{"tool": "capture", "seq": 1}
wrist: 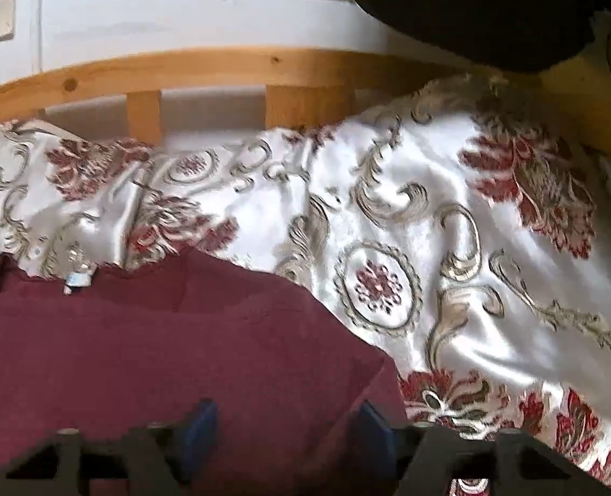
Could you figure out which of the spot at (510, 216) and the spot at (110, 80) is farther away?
The spot at (110, 80).

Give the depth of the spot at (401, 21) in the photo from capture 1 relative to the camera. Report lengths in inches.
11.9 inches.

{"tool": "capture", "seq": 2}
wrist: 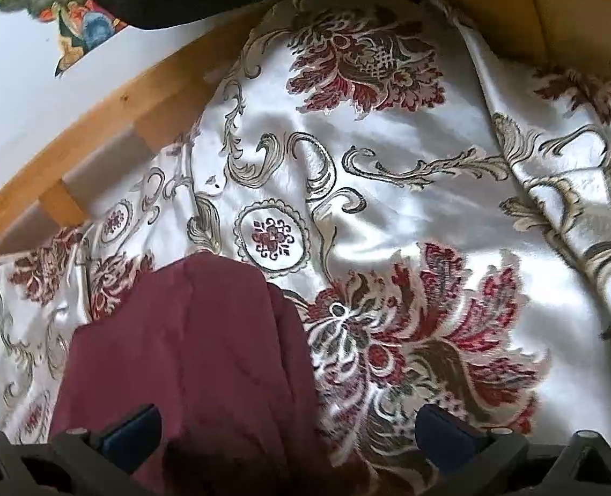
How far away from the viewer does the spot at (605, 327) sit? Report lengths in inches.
4.6 inches.

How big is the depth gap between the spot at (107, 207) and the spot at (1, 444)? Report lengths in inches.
19.5 inches.

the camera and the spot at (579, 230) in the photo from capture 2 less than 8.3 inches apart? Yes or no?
Yes.

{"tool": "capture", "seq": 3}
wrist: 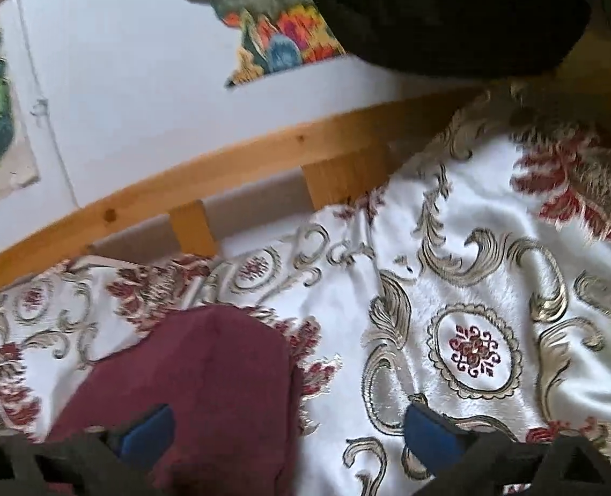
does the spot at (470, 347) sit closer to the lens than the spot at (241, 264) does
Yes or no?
Yes.

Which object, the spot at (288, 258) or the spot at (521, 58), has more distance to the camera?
The spot at (288, 258).

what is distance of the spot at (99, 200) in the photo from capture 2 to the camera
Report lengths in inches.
21.7 inches.

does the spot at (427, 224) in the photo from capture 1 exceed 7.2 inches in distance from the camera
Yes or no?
Yes.

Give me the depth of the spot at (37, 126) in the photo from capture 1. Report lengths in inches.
17.8 inches.

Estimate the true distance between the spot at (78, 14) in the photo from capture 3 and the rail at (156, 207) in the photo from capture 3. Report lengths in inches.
14.6 inches.

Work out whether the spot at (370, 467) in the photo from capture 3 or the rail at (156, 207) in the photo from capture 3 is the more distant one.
The rail at (156, 207) in the photo from capture 3.

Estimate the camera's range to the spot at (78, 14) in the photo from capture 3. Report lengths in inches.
19.2 inches.

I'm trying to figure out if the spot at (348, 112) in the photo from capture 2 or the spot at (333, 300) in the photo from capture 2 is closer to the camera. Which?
The spot at (333, 300) in the photo from capture 2.

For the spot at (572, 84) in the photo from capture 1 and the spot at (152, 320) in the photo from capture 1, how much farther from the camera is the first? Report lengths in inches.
4.8 inches.

